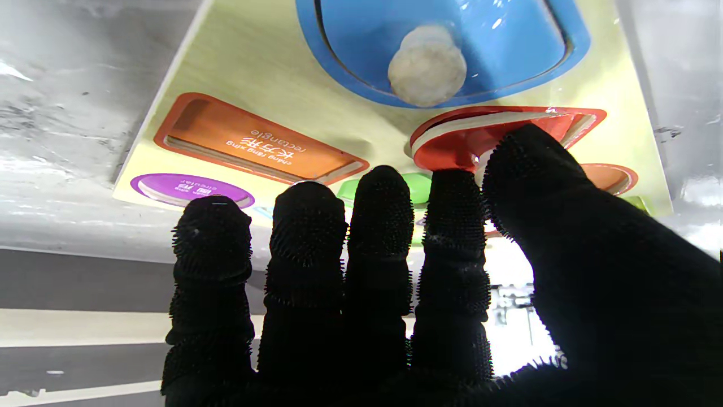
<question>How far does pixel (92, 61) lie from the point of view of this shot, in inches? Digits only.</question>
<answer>2.7</answer>
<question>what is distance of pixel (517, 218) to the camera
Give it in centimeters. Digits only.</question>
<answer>7.2</answer>
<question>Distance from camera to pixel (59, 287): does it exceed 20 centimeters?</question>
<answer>yes</answer>
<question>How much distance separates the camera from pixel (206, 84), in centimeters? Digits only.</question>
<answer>7.0</answer>
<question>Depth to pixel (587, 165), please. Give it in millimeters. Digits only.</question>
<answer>113</answer>
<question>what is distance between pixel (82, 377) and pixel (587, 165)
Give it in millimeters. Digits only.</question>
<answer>512</answer>
